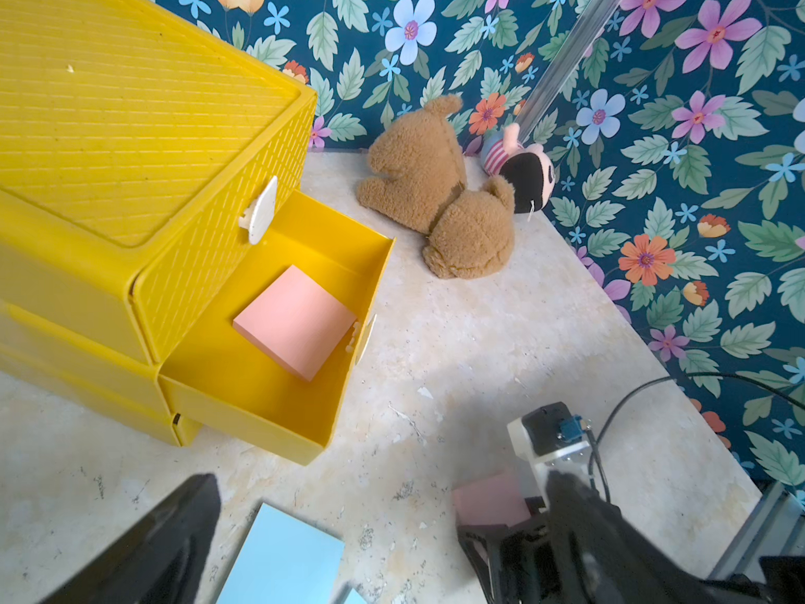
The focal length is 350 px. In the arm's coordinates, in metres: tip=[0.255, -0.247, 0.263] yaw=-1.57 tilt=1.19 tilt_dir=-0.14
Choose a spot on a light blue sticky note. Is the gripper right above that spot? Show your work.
Light blue sticky note: pixel (284, 570)
Going straight down, the gripper lands at: (279, 564)
Offset right in the picture ≈ 0.005 m
Offset up in the picture ≈ -0.003 m
Picture right, in the arm's axes = (cos(yaw), sin(yaw)) = (cos(-1.57), sin(-1.57)) = (0.001, -1.000)
Picture up, in the arm's axes = (-sin(yaw), cos(yaw)) = (1.000, 0.001)
Move = offset right × picture right + offset up × picture up = 0.005 × (0.001, -1.000) + (-0.003) × (1.000, 0.001) = (-0.003, -0.005) m
New position = tip + move = (0.255, -0.247) + (-0.003, -0.005) = (0.252, -0.252) m
Distance to move = √((-0.003)² + (-0.005)²) = 0.006 m
Lined up (within 0.02 m)? 0.006 < 0.02, so yes
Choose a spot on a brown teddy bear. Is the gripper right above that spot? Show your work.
Brown teddy bear: pixel (420, 194)
Going straight down, the gripper lands at: (279, 564)
Offset right in the picture ≈ 0.101 m
Offset up in the picture ≈ 0.378 m
Picture right, in the arm's axes = (cos(yaw), sin(yaw)) = (cos(-1.57), sin(-1.57)) = (0.001, -1.000)
Picture up, in the arm's axes = (-sin(yaw), cos(yaw)) = (1.000, 0.001)
Move = offset right × picture right + offset up × picture up = 0.101 × (0.001, -1.000) + 0.378 × (1.000, 0.001) = (0.378, -0.101) m
New position = tip + move = (0.255, -0.247) + (0.378, -0.101) = (0.633, -0.348) m
Distance to move = √(0.378² + (-0.101)²) = 0.391 m
Lined up (within 0.02 m)? 0.391 ≥ 0.02, so no
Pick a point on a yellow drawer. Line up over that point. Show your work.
Yellow drawer: pixel (100, 135)
Going straight down, the gripper lands at: (279, 564)
Offset right in the picture ≈ -0.136 m
Offset up in the picture ≈ 0.137 m
Picture right, in the arm's axes = (cos(yaw), sin(yaw)) = (cos(-1.57), sin(-1.57)) = (0.001, -1.000)
Picture up, in the arm's axes = (-sin(yaw), cos(yaw)) = (1.000, 0.001)
Move = offset right × picture right + offset up × picture up = -0.136 × (0.001, -1.000) + 0.137 × (1.000, 0.001) = (0.137, 0.136) m
New position = tip + move = (0.255, -0.247) + (0.137, 0.136) = (0.392, -0.111) m
Distance to move = √(0.137² + 0.136²) = 0.193 m
Lined up before the move (within 0.02 m)? 0.193 ≥ 0.02, so no
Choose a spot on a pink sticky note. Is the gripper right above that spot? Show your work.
Pink sticky note: pixel (295, 322)
Going straight down, the gripper lands at: (279, 564)
Offset right in the picture ≈ -0.027 m (measured parallel to the ground, though from here the point appears right of the landing spot)
Offset up in the picture ≈ 0.150 m
Picture right, in the arm's axes = (cos(yaw), sin(yaw)) = (cos(-1.57), sin(-1.57)) = (0.001, -1.000)
Picture up, in the arm's axes = (-sin(yaw), cos(yaw)) = (1.000, 0.001)
Move = offset right × picture right + offset up × picture up = -0.027 × (0.001, -1.000) + 0.150 × (1.000, 0.001) = (0.150, 0.027) m
New position = tip + move = (0.255, -0.247) + (0.150, 0.027) = (0.405, -0.220) m
Distance to move = √(0.150² + 0.027²) = 0.152 m
Lined up (within 0.02 m)? 0.152 ≥ 0.02, so no
